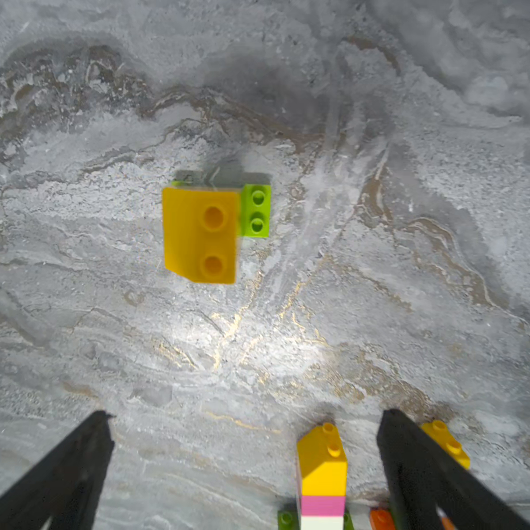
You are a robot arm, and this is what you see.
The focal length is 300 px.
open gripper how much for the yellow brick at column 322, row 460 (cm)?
3.6 centimetres.
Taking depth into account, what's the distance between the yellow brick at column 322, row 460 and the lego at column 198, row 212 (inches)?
7.8 inches.
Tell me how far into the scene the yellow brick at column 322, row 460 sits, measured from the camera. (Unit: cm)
21.2 centimetres.
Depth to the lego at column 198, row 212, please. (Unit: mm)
103 millimetres.
